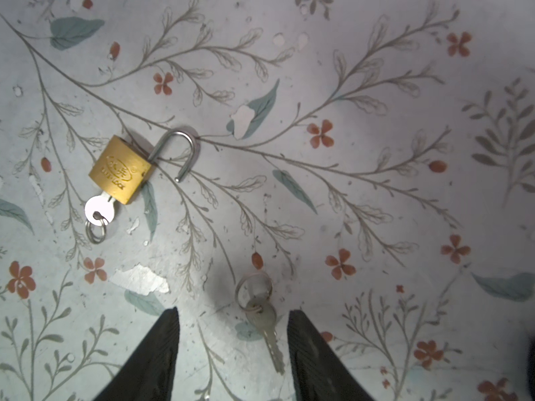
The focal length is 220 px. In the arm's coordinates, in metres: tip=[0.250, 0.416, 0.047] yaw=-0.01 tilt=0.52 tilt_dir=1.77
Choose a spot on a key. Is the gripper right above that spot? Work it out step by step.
Key: at (261, 318)
Spot straight below the gripper: (237, 299)
Gap right in the image ≈ 0.013 m
Gap up in the image ≈ -0.007 m
Image right, in the arm's axes = (cos(yaw), sin(yaw)) = (cos(-0.01), sin(-0.01)) = (1.000, -0.010)
Image up, in the arm's axes = (-sin(yaw), cos(yaw)) = (0.010, 1.000)
Move = gap right · image right + gap up · image up = 0.013 · (1.000, -0.010) + (-0.007) · (0.010, 1.000) = (0.013, -0.007) m
New position = tip + move = (0.250, 0.416) + (0.013, -0.007) = (0.263, 0.409) m
Length of the move = √(0.013² + (-0.007)²) = 0.015 m
Lined up (within 0.02 m)? 0.015 < 0.02, so yes
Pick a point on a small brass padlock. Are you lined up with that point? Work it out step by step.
Small brass padlock: at (121, 169)
Spot straight below the gripper: (237, 299)
Gap right in the image ≈ -0.058 m
Gap up in the image ≈ 0.063 m
Image right, in the arm's axes = (cos(yaw), sin(yaw)) = (cos(-0.01), sin(-0.01)) = (1.000, -0.010)
Image up, in the arm's axes = (-sin(yaw), cos(yaw)) = (0.010, 1.000)
Move = gap right · image right + gap up · image up = -0.058 · (1.000, -0.010) + 0.063 · (0.010, 1.000) = (-0.057, 0.064) m
New position = tip + move = (0.250, 0.416) + (-0.057, 0.064) = (0.193, 0.480) m
Length of the move = √((-0.057)² + 0.064²) = 0.086 m
Lined up (within 0.02 m)? 0.086 ≥ 0.02, so no
